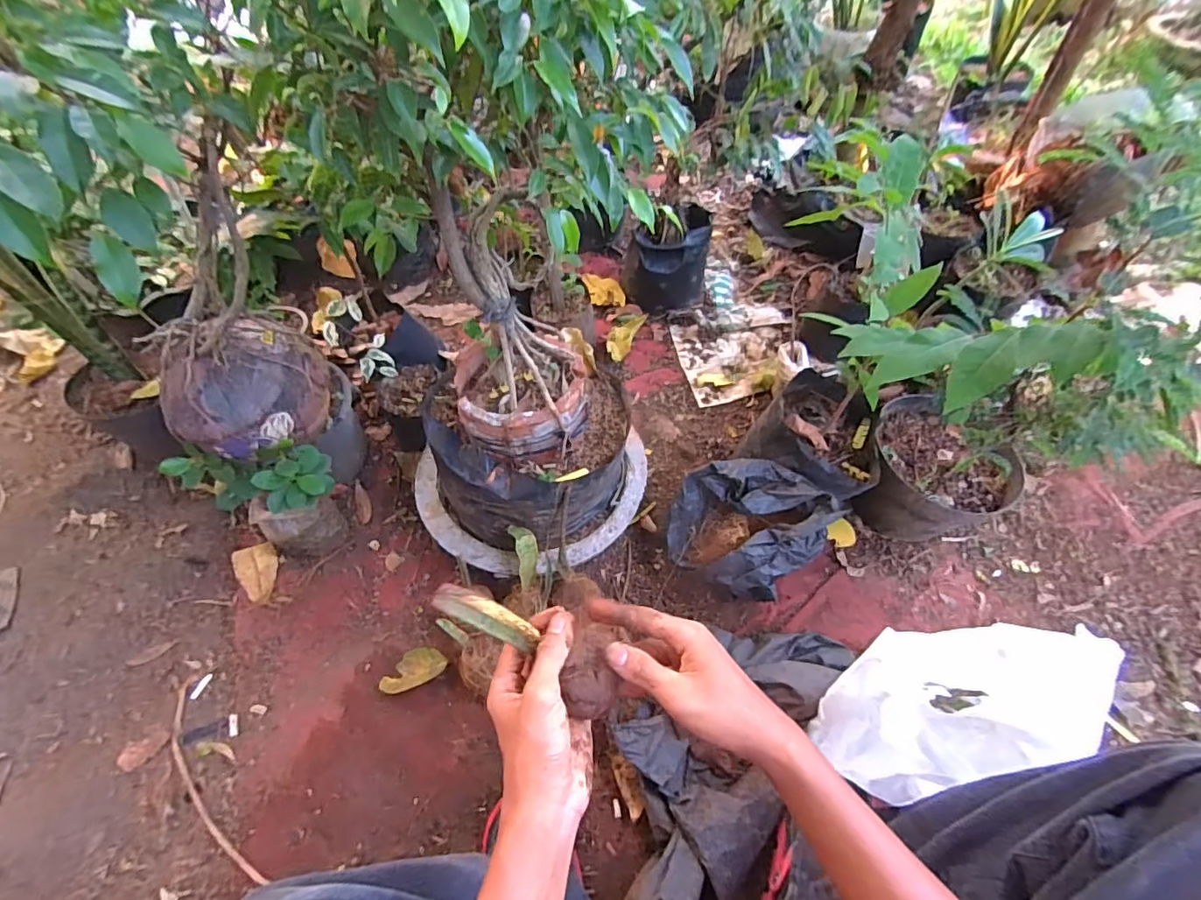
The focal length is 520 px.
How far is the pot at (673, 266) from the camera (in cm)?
114.9
